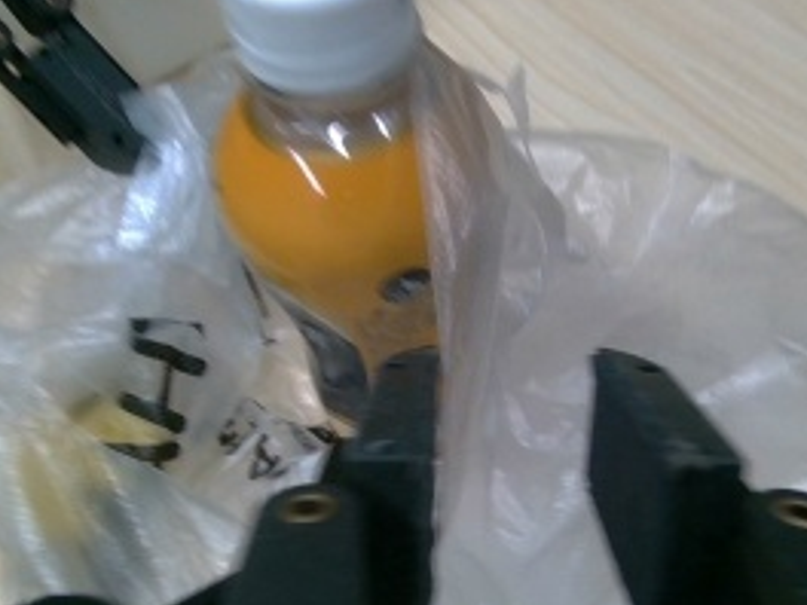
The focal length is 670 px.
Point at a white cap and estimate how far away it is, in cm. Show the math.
Location: (325, 38)
Edge pixels: (233, 39), (417, 39)
Span in the image = 417 - 233 = 184 px
Actual span ≈ 2.9 cm
Distance = focal length · actual span / span in the image = 670 · 2.9 / 184 = 10.6 cm
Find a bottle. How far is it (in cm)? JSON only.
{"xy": [316, 151], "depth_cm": 11.7}
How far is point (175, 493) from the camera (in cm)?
21.6
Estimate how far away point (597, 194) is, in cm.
24.9
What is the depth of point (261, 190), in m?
0.12
